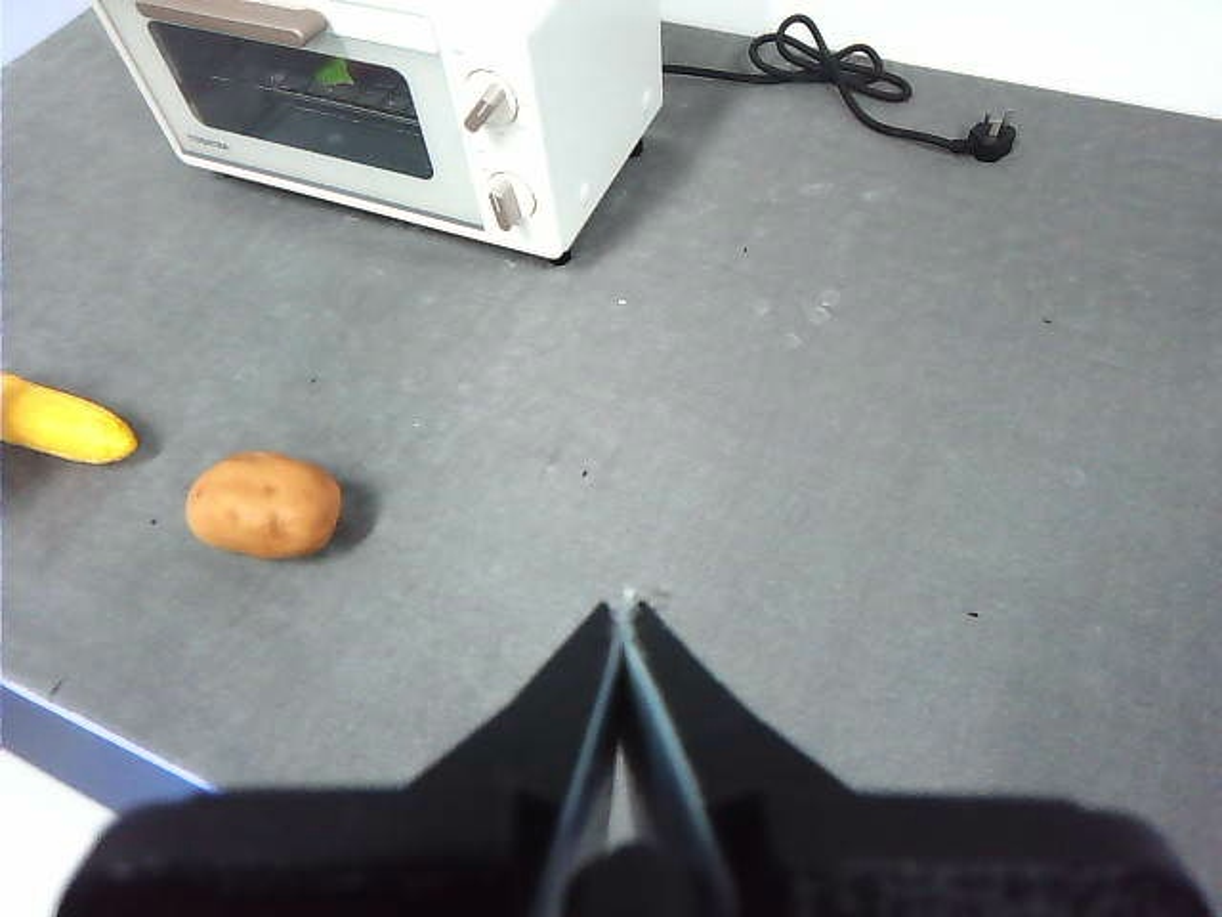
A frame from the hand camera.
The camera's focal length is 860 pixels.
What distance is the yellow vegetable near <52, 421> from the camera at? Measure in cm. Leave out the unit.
56.4
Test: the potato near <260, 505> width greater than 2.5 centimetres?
Yep
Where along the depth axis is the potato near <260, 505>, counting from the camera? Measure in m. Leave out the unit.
0.500
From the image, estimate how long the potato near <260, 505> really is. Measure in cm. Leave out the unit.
8.8
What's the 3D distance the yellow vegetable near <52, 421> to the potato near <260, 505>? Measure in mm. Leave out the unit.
182
